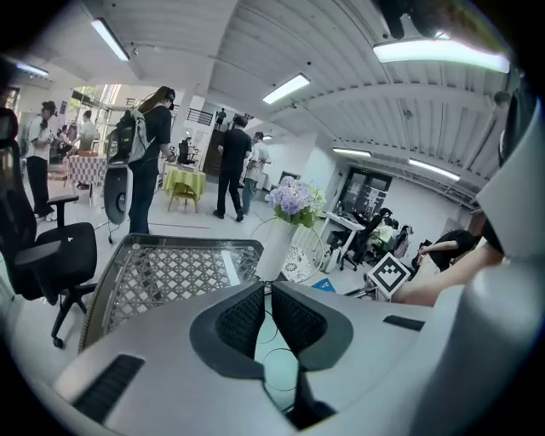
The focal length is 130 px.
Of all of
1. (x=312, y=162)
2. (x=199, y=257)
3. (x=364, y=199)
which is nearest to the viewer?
(x=199, y=257)

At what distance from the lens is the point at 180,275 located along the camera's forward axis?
1.158 feet

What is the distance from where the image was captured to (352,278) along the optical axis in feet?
5.555

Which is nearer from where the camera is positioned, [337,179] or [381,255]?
[381,255]

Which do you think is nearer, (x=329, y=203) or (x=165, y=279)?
(x=165, y=279)

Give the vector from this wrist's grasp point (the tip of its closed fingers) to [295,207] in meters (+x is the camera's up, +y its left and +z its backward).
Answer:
(0.080, -0.048, -0.168)

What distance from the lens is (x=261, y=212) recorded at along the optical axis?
334.8 centimetres

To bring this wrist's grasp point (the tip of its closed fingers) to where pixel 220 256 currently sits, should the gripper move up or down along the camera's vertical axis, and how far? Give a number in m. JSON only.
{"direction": "down", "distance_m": 0.100}

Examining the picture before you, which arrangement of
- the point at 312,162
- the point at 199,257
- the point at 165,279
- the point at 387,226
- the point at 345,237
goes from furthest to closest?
the point at 312,162, the point at 387,226, the point at 345,237, the point at 199,257, the point at 165,279

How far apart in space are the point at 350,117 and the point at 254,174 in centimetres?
252.5

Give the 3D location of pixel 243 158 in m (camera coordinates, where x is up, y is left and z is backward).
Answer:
(0.997, 0.426, -1.984)

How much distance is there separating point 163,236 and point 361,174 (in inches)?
238.87

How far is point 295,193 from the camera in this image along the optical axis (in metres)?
0.292

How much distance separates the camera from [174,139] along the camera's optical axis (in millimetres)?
2541

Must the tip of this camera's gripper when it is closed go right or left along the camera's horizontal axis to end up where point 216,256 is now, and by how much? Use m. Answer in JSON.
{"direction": "left", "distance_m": 0.223}

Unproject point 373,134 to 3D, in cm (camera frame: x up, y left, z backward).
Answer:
(207.0, -251.5, -228.4)

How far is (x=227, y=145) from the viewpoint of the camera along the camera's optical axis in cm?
180.5

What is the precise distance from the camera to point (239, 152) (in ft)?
6.214

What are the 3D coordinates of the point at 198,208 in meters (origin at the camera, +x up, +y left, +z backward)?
(0.224, 1.370, -2.345)

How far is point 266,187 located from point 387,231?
14.167 feet

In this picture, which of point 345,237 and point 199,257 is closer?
point 199,257

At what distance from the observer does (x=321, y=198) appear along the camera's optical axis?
1.212 ft

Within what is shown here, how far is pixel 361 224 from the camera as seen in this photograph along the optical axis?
7.226 feet

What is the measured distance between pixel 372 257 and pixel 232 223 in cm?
342.3

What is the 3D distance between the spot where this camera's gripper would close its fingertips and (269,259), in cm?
33.2

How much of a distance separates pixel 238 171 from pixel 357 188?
190.53 inches

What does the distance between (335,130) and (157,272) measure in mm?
4427
